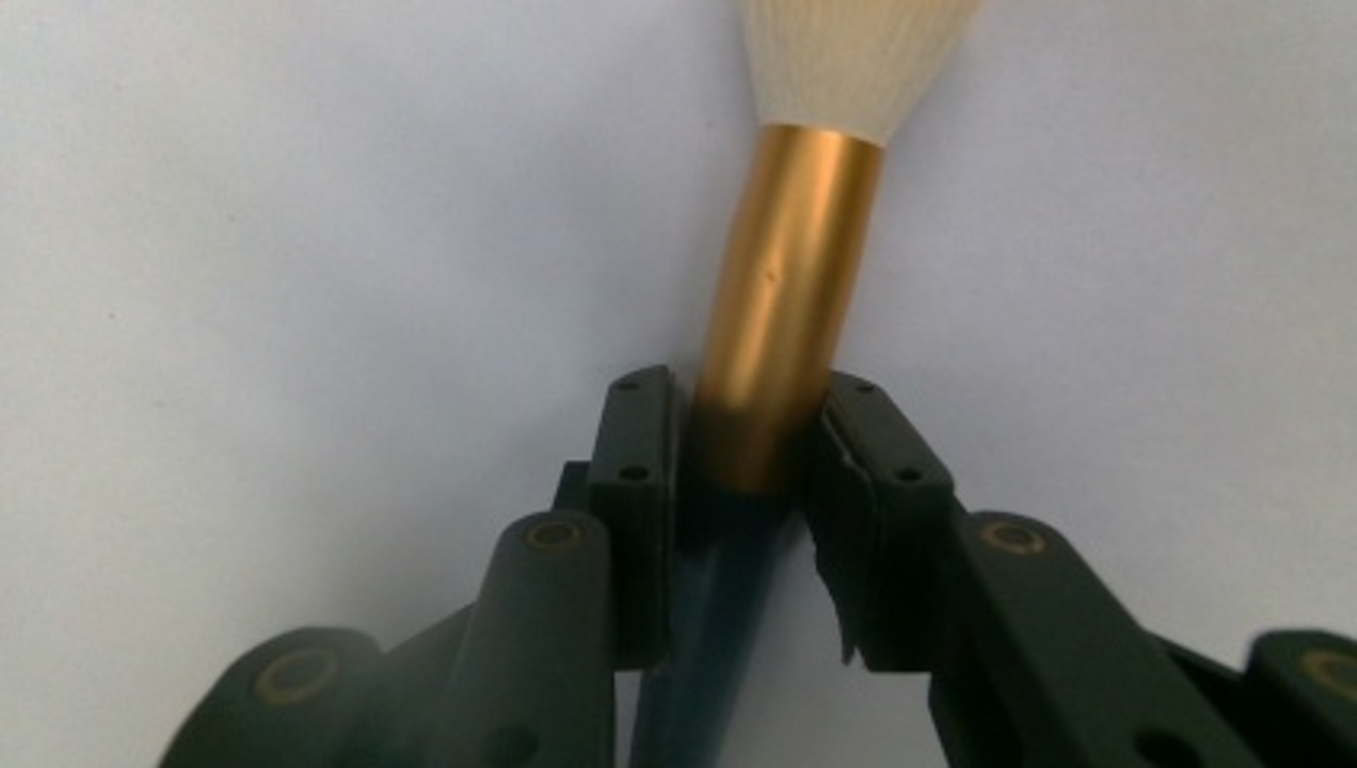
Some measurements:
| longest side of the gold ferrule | 41 mm. |
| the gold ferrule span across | 14 mm. |
